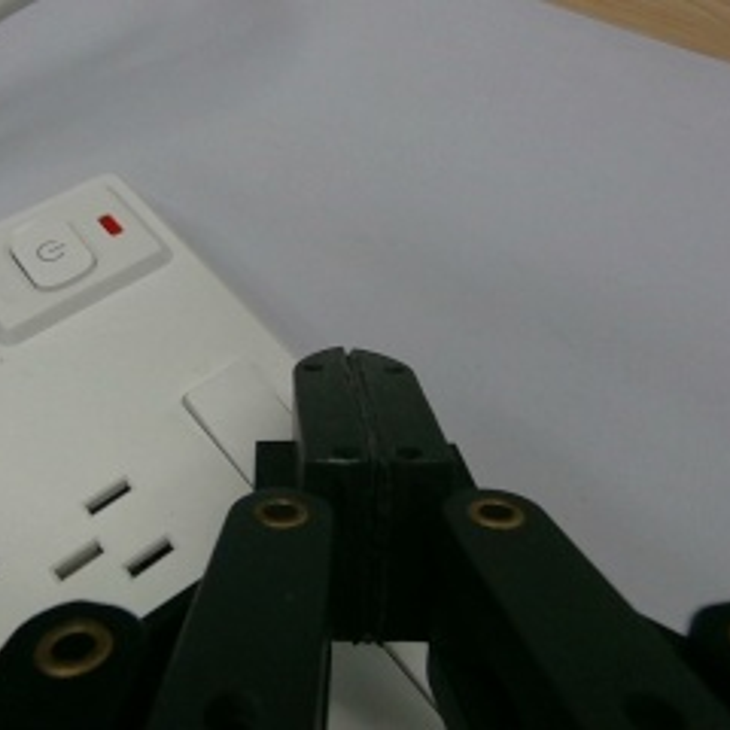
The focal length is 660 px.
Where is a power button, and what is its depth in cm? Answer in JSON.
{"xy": [53, 257], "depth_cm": 13.2}
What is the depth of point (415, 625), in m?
0.08
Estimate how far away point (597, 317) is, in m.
0.16
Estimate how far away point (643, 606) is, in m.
0.12
